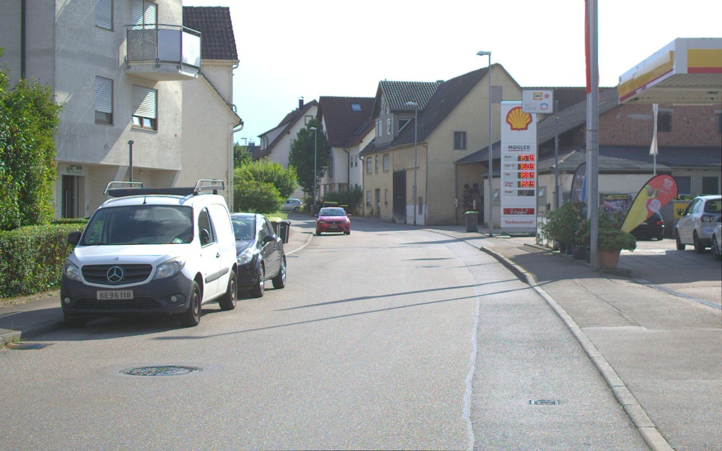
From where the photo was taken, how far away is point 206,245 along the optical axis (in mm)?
17311

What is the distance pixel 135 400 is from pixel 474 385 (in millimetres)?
2951

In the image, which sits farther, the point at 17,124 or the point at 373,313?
the point at 17,124

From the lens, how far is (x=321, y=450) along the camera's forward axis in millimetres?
8183

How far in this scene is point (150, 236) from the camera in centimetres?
1879

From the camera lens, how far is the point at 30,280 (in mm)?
20072

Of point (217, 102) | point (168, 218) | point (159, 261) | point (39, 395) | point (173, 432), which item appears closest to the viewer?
point (173, 432)

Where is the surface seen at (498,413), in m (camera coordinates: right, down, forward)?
(1.07, 1.46, 9.83)

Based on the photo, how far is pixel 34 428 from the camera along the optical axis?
896 cm

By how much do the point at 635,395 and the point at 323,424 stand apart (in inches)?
110

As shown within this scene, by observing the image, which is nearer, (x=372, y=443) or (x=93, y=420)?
(x=372, y=443)

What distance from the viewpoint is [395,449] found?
8232mm

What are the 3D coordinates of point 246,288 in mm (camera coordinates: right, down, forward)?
(-1738, 1037, 19945)

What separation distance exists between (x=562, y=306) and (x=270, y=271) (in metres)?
5.45

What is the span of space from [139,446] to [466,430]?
7.45 feet

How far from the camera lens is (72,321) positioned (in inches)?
668

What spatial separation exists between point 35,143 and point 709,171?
5354 cm

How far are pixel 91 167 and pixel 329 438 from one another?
31465 mm

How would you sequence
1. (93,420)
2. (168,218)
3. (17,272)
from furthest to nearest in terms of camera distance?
(17,272)
(168,218)
(93,420)

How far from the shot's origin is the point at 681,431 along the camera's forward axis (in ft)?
28.8

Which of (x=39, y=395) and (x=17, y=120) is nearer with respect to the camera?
(x=39, y=395)

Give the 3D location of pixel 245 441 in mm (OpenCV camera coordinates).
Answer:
(-741, 1436, 8450)

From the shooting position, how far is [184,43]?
39.5 meters
